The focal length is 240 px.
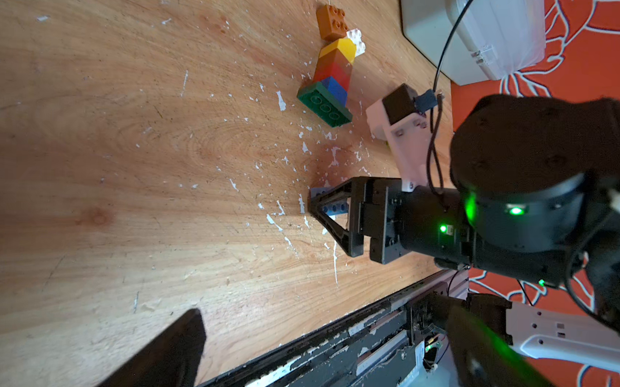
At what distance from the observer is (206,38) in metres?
0.205

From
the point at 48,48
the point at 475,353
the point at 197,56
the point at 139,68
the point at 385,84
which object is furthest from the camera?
the point at 385,84

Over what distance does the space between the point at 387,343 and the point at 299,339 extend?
0.624ft

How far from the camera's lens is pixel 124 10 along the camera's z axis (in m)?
0.167

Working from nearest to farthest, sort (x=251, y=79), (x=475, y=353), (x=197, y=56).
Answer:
1. (x=475, y=353)
2. (x=197, y=56)
3. (x=251, y=79)

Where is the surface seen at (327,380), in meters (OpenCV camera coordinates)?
(0.021, 0.200, 0.289)

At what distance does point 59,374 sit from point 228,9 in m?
0.266

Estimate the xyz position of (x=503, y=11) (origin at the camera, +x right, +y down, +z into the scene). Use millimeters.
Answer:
(355, -314, 413)

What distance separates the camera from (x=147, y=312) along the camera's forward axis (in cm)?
17.3

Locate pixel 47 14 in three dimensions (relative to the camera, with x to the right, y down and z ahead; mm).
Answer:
(-149, -96, 144)

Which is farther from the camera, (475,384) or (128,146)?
(128,146)

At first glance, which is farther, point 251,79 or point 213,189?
point 251,79

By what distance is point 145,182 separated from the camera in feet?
0.569

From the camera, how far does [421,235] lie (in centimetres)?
20.6

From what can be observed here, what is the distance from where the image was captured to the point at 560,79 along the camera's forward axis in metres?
0.586

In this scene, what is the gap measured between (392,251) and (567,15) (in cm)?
85.6

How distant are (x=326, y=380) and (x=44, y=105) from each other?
0.330m

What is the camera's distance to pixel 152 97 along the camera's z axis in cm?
17.8

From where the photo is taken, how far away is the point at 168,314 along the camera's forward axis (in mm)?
181

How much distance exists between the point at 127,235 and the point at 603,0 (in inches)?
40.56

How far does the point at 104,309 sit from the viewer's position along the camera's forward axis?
0.158 meters

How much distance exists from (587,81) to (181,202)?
90.0cm

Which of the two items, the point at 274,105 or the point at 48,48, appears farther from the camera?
the point at 274,105
